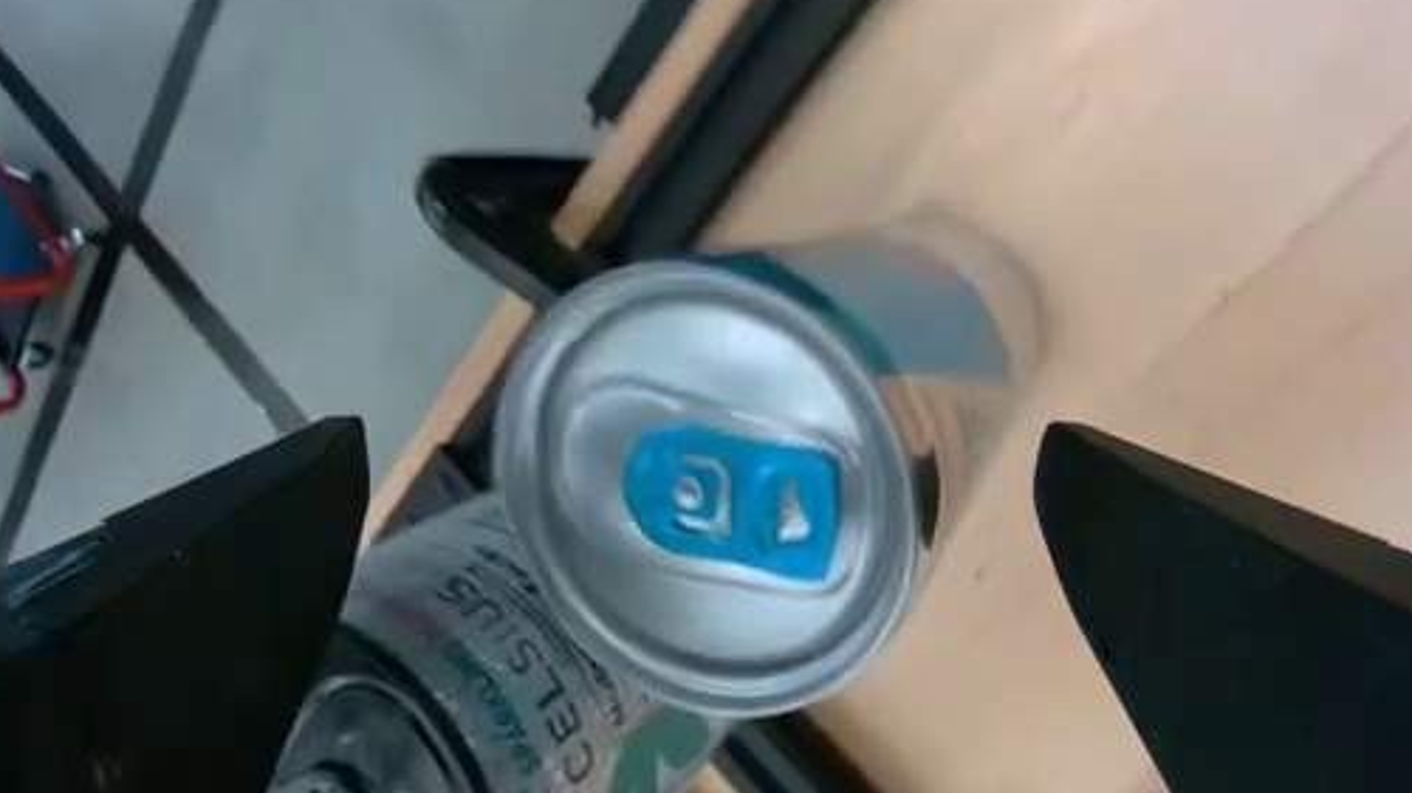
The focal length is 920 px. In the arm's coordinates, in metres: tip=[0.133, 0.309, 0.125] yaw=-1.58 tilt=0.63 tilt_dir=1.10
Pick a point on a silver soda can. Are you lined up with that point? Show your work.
Silver soda can: at (715, 503)
Going straight down, the gripper lands at: (688, 476)
Offset right in the image: about 0.007 m
Offset up in the image: about 0.000 m
Image right, in the arm's axes = (cos(yaw), sin(yaw)) = (cos(-1.58), sin(-1.58)) = (-0.009, -1.000)
Image up, in the arm's axes = (-sin(yaw), cos(yaw)) = (1.000, -0.009)
Move = offset right * image right + offset up * image up = 0.007 * (-0.009, -1.000) + 0.000 * (1.000, -0.009) = (0.000, -0.007) m
New position = tip + move = (0.133, 0.309) + (0.000, -0.007) = (0.133, 0.302) m
Distance to move = sqrt(0.000^2 + (-0.007)^2) = 0.007 m
Lined up (within 0.02 m)? 0.007 < 0.02, so yes
